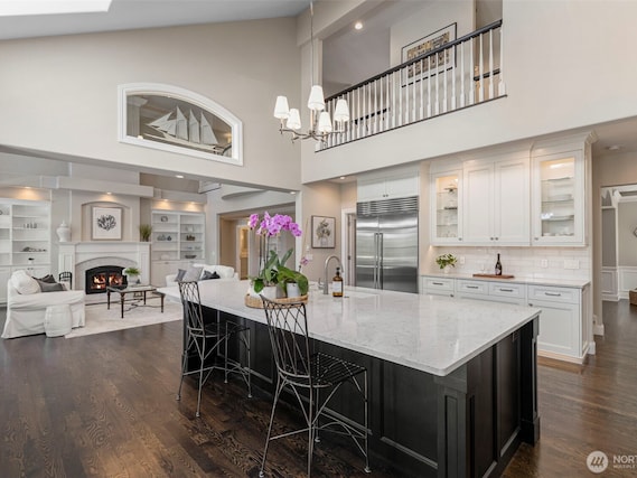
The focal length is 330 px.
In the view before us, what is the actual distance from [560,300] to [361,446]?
2.99 metres

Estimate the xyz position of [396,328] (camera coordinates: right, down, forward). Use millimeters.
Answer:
(459, 521, 1892)

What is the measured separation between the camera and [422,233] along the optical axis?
502 centimetres

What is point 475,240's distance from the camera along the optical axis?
180 inches

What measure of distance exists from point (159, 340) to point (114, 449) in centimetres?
269

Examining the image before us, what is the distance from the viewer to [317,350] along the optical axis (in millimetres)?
2481

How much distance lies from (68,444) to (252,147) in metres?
4.62

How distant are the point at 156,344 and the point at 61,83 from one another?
3.41 m

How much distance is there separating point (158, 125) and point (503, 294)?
17.1 feet

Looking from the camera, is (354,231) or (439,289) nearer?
(439,289)

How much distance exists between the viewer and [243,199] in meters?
9.68

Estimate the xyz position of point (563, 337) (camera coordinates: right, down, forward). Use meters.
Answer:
(2.80, 1.12, 3.64)

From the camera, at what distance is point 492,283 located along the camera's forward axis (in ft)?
13.7

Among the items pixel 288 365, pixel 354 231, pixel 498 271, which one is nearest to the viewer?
pixel 288 365

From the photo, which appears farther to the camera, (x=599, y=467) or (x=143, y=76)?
(x=143, y=76)

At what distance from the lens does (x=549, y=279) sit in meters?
4.11

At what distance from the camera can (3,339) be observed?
4928 millimetres

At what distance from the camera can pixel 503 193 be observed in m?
4.30

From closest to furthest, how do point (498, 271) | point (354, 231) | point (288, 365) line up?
1. point (288, 365)
2. point (498, 271)
3. point (354, 231)

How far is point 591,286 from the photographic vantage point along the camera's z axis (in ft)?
13.1

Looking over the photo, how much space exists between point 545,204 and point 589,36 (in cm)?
181

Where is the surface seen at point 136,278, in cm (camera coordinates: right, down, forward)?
(-459, 99, 851)
